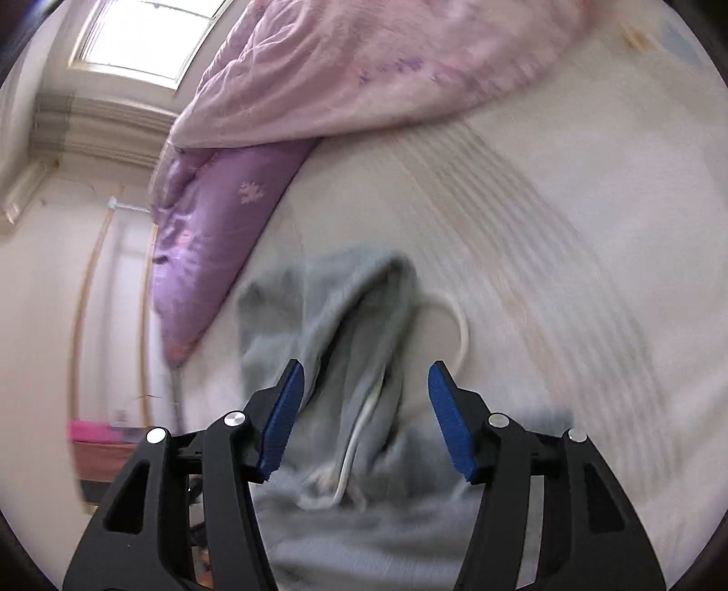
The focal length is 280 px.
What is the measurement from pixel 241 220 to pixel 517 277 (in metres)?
0.376

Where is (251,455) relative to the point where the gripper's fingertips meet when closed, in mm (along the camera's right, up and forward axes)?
(-32, -9, -64)

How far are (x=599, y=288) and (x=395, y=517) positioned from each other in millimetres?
218

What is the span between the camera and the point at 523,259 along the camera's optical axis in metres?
0.151

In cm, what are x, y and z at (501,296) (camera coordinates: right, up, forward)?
(8.6, -0.1, 15.7)

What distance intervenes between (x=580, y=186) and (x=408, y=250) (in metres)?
0.137

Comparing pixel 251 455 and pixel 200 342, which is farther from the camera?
pixel 200 342

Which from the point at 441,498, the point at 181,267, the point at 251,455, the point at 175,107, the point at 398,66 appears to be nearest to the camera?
the point at 251,455

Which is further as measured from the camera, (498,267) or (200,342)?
(200,342)

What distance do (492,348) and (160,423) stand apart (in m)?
1.739

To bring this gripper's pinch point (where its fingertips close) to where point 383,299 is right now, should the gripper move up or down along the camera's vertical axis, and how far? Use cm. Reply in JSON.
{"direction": "up", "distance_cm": 3.3}

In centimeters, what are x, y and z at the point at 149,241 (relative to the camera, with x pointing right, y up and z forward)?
(-190.5, 48.3, 194.3)

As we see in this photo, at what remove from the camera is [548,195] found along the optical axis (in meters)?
0.140

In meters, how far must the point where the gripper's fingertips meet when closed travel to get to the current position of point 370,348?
0.077

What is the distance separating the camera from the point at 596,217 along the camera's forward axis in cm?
11.7

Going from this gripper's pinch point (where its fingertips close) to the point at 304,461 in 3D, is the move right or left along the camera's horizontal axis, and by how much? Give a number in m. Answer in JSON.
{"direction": "left", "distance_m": 0.058}

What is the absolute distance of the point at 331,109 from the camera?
0.821 feet

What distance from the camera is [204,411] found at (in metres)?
0.524

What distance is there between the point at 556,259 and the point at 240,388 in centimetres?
42.7

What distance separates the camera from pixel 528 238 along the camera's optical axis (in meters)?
0.149

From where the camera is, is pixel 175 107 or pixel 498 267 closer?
pixel 498 267

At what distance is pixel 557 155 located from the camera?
13.5cm

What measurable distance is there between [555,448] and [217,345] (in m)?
0.544

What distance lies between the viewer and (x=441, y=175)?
0.657ft

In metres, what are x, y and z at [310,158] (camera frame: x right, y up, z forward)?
(-0.067, 0.182, 0.337)

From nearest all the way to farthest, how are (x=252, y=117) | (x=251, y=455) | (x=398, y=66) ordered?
(x=251, y=455) < (x=398, y=66) < (x=252, y=117)

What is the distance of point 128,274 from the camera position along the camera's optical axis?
1653 millimetres
